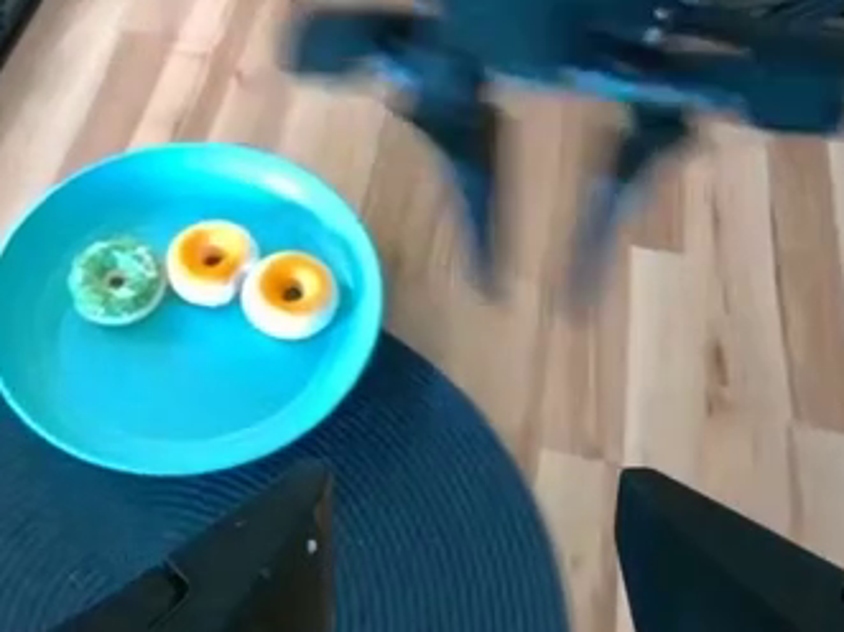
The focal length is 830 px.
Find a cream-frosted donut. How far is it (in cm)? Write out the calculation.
Location: (291, 291)
Endpoints: (240, 296), (337, 296)
Apparent size = 337 - 240 = 97 px
True size ~ 5.1 cm
Distance = focal length * true size / apparent size = 830 * 5.1 / 97 = 43.6 cm
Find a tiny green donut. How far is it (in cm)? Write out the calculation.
Location: (116, 279)
Endpoints: (71, 294), (159, 269)
Apparent size = sqrt((159 - 71)**2 + (294 - 269)**2) = 91 px
True size ~ 4.7 cm
Distance = focal length * true size / apparent size = 830 * 4.7 / 91 = 42.9 cm
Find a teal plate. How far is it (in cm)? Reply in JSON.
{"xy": [167, 396], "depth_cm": 42.7}
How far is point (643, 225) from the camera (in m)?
0.523
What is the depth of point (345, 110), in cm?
54.8
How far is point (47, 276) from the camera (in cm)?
44.8
